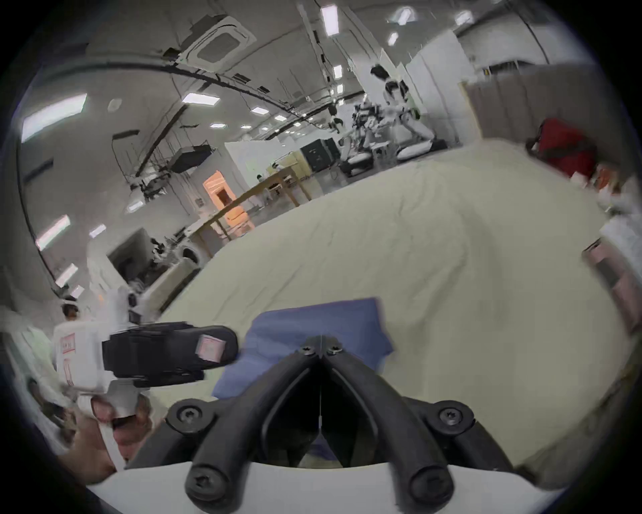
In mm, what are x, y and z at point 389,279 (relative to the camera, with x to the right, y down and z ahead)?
(109, 35, 287)

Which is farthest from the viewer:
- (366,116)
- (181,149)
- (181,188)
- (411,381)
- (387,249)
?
(181,188)

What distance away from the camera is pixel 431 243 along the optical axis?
0.992ft

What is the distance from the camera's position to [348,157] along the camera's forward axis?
345.4cm

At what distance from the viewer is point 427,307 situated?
21.1 centimetres

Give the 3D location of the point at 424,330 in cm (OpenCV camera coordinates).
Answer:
(12.0, 8.5, 18.8)

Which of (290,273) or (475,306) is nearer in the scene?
(475,306)

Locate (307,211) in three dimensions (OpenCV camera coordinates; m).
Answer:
(-0.067, -0.226, 0.928)

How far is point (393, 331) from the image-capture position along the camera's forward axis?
0.687ft

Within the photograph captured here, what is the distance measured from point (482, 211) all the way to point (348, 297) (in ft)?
1.07

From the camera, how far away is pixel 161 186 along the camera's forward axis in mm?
5586

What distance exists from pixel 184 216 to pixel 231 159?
304.8 cm

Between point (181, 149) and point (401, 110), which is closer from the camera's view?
point (401, 110)

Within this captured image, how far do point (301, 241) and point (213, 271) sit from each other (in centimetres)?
65.2

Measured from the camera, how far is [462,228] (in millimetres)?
287

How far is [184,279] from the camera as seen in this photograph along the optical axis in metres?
1.76

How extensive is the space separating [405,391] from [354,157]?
3.86 metres

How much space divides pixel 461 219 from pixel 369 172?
11.218ft

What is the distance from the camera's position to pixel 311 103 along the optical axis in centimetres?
650.2

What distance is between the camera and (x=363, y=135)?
4014mm

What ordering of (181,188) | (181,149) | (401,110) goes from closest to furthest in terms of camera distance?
(401,110), (181,149), (181,188)

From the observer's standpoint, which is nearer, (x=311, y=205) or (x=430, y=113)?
(x=311, y=205)

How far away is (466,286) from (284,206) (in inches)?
205.23
